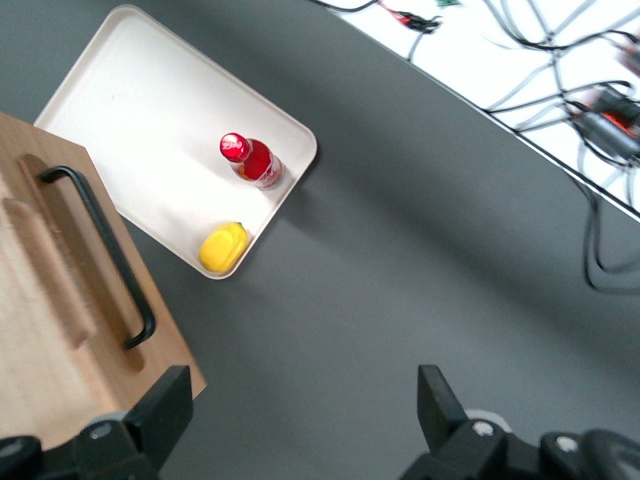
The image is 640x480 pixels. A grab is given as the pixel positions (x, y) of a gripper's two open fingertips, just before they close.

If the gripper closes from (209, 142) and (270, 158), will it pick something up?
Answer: Yes

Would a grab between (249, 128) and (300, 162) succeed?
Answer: No

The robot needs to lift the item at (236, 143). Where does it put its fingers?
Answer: [[225, 168], [254, 135]]

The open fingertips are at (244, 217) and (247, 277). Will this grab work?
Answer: No

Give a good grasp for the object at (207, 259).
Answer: [[206, 232], [246, 261]]

